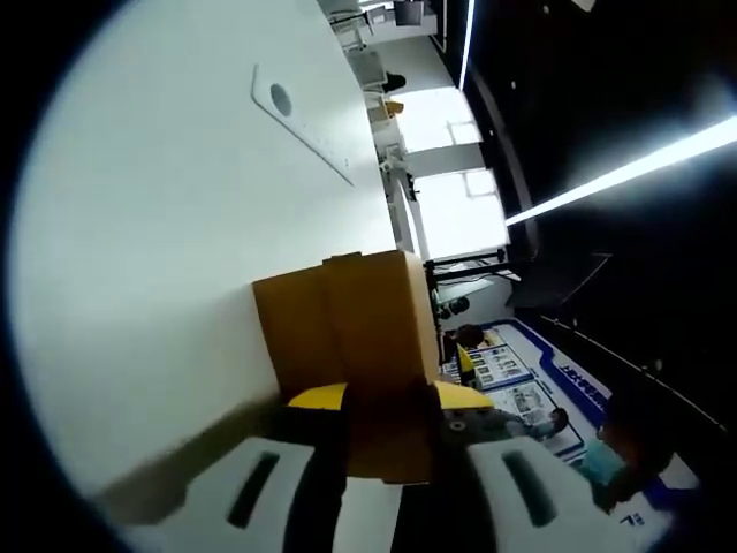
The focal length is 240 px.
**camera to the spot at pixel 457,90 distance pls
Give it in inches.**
Approximately 170.8 inches

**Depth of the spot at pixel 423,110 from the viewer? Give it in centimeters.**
Approximately 452.2 centimeters

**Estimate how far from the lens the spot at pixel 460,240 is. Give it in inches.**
Approximately 194.5 inches

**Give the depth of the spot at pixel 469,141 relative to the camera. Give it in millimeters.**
Approximately 4611 millimeters

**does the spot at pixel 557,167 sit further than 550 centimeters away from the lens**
No

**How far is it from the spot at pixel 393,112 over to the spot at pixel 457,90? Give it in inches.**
Approximately 88.3 inches

